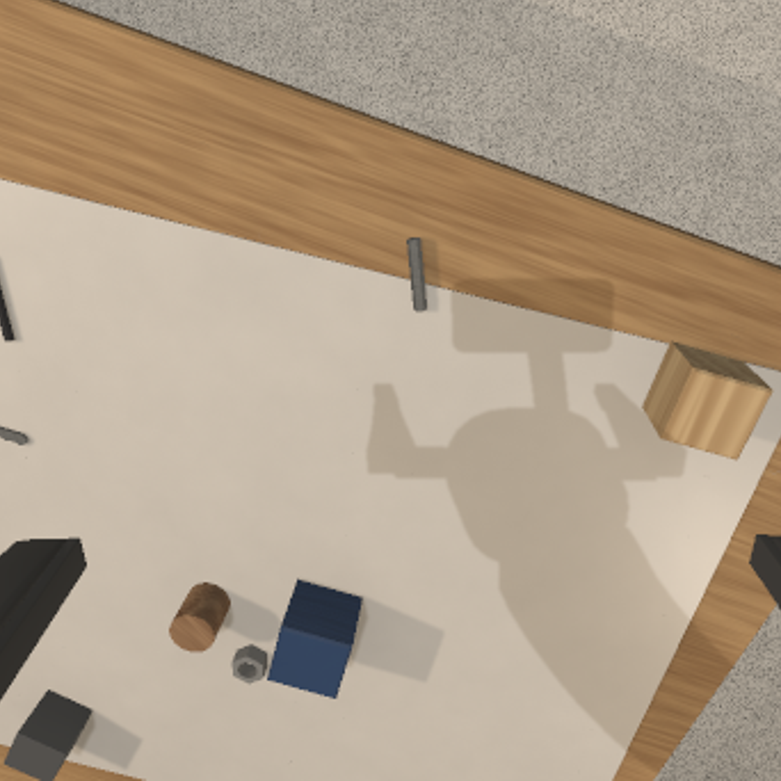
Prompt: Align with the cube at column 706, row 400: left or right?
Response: Right

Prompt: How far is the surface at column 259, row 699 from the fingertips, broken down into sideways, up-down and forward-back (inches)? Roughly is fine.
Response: Left by 4 in, down by 13 in, forward by 9 in

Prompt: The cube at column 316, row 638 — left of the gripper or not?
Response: Yes

